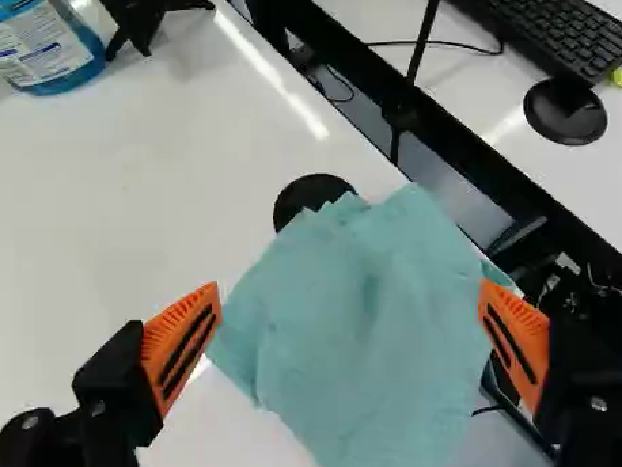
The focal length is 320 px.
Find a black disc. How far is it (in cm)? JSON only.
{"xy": [311, 198], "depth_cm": 33.3}
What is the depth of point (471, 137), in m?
0.35
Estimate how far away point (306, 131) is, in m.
0.36
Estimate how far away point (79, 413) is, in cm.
10.0
